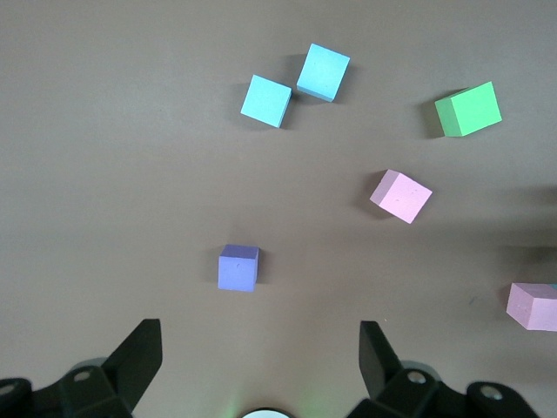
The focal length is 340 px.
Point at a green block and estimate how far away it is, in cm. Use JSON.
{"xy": [468, 111], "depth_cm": 48.9}
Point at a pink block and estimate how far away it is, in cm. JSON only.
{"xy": [399, 195], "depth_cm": 51.9}
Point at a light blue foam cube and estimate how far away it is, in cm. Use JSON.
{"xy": [238, 259], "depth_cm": 55.9}
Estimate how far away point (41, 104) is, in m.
0.573
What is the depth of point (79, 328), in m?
0.665
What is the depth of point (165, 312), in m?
0.651
